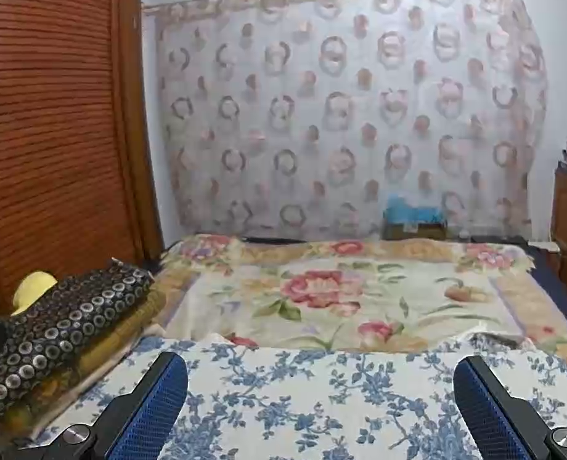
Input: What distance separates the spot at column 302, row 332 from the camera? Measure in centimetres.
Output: I'd say 95.0 centimetres.
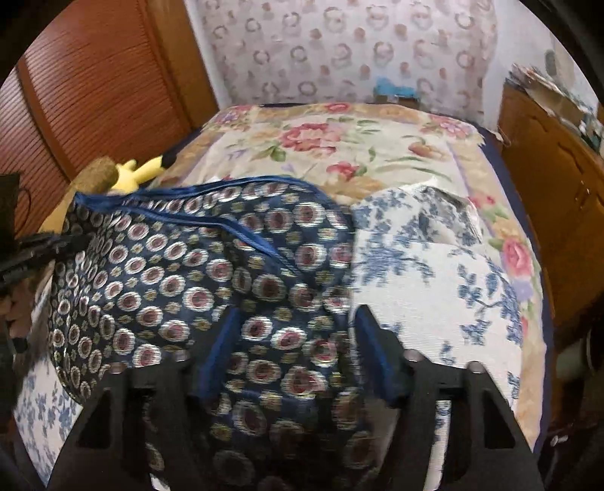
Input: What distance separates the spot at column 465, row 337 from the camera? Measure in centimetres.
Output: I'd say 10.1 centimetres.
